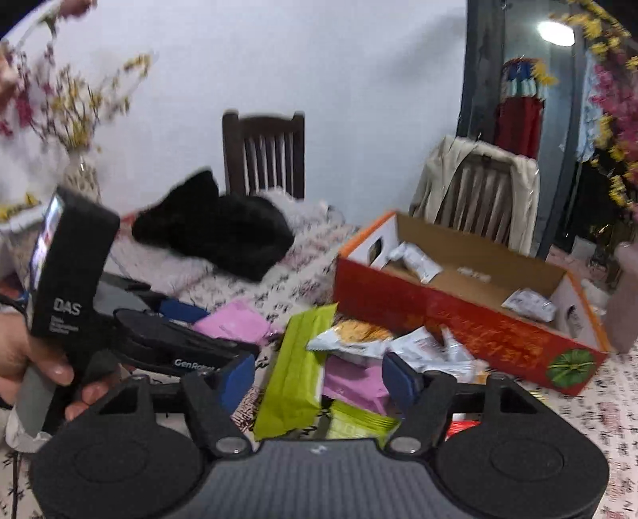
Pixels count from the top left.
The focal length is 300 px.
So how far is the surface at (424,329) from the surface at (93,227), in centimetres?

27.4 cm

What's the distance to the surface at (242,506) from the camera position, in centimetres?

3.9 cm

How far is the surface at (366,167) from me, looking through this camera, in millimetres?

1663 mm

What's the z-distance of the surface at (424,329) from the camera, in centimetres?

27.1 cm

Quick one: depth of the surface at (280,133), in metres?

0.944 m

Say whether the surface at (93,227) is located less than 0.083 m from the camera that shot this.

no

